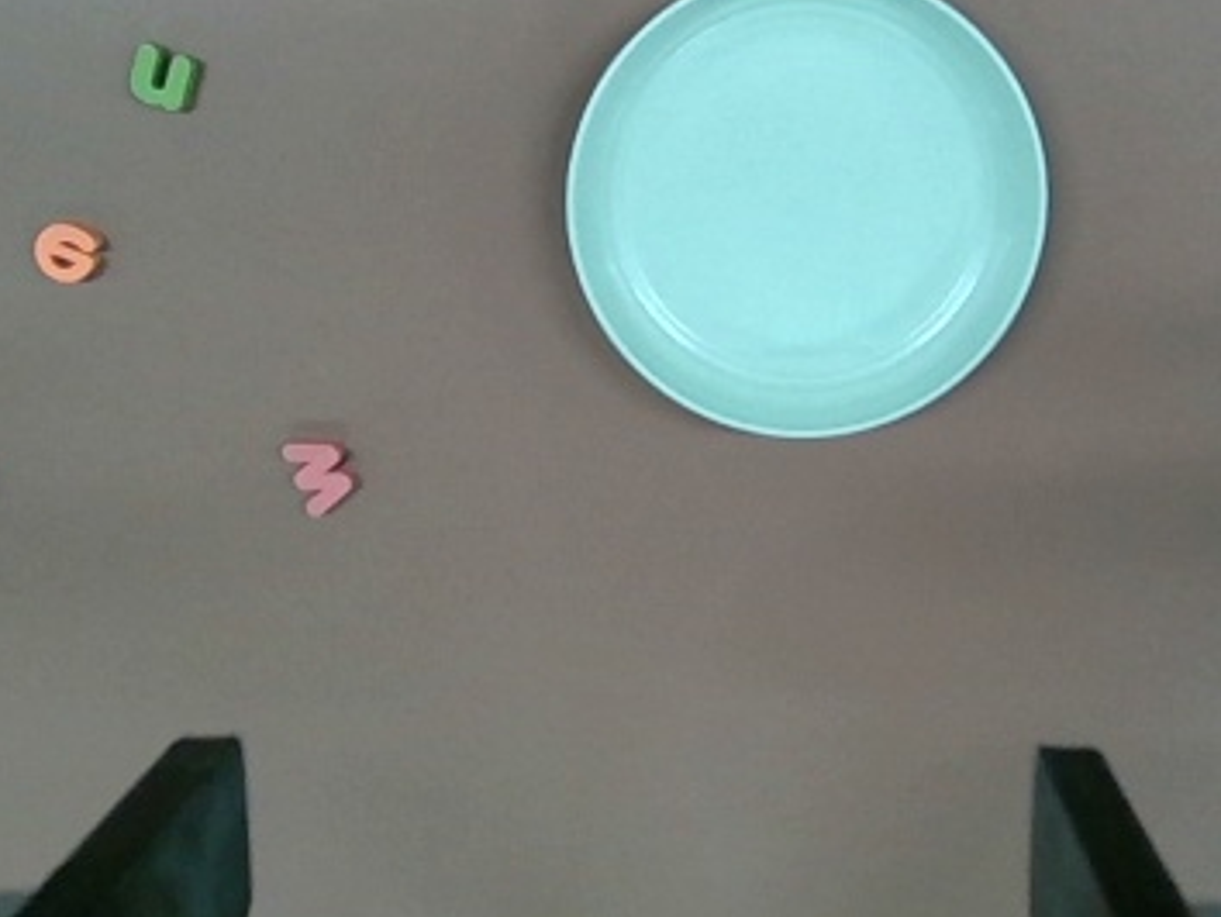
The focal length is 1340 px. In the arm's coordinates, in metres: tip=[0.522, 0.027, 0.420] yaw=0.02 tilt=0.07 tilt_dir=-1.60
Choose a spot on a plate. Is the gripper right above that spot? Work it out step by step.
Plate: pixel (812, 156)
Where the gripper would land: (707, 246)
Offset right in the picture ~ 0.045 m
Offset up in the picture ~ 0.038 m
Picture right, in the arm's axes = (cos(yaw), sin(yaw)) = (cos(0.02), sin(0.02)) = (1.000, 0.020)
Picture up, in the arm's axes = (-sin(yaw), cos(yaw)) = (-0.020, 1.000)
Move = offset right * picture right + offset up * picture up = 0.045 * (1.000, 0.020) + 0.038 * (-0.020, 1.000) = (0.044, 0.039) m
Goal = tip + move = (0.522, 0.027) + (0.044, 0.039) = (0.566, 0.066) m
Length of the move = sqrt(0.044**2 + 0.039**2) = 0.059 m
Lined up (within 0.02 m)? 0.059 >= 0.02, so no
